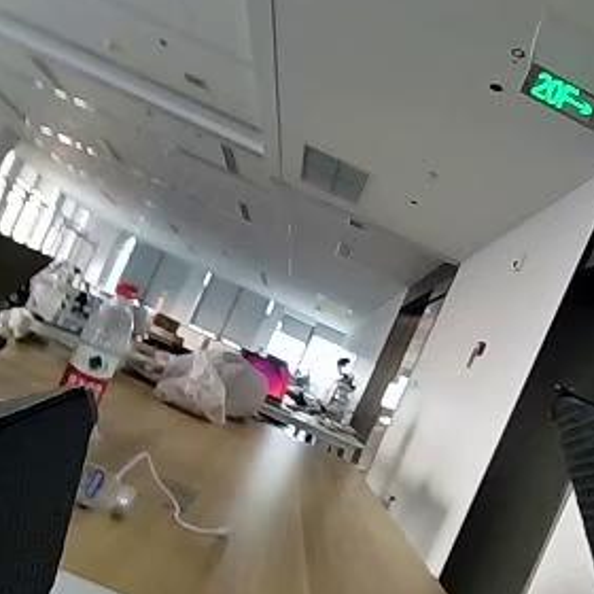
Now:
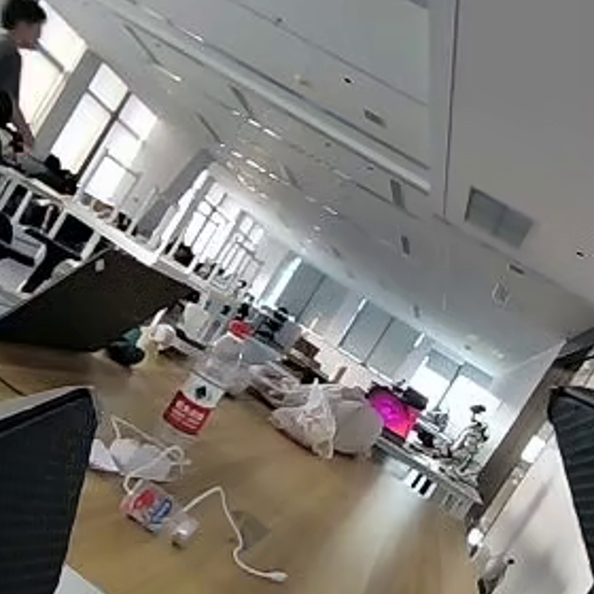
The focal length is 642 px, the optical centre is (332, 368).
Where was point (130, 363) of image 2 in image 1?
out of view
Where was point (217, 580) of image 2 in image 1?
[168, 543]
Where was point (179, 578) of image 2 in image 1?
[131, 546]
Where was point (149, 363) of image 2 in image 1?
[11, 350]
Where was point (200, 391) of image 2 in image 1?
[94, 361]
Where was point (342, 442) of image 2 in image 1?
[233, 405]
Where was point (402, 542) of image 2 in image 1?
[317, 488]
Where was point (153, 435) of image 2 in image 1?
hidden
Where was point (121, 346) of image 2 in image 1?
out of view
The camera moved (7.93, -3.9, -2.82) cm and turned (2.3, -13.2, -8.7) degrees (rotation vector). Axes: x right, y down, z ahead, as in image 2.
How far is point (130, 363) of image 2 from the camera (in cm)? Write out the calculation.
In image 1: out of view, so can't triangulate
Depth by eye ≈ 125.3 cm
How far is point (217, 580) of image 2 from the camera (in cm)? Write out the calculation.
In image 1: (168, 543)
Lens distortion: small
Corrected for the turn = (168, 543) rotated by (-2.3, 13.2, 8.7) degrees = (292, 549)
Shift in x = 292 − 217 = 75 px
Pixels from centre = 292 − 332 = -40 px
Depth = (focal length × move right − pixels from centre × move ahead) / shift = (642 × 7.93 − (-40) × (-2.82)) / 75 = (5091.06 − 112.8) / 75 = 4978.26 / 75 = 66.4 cm
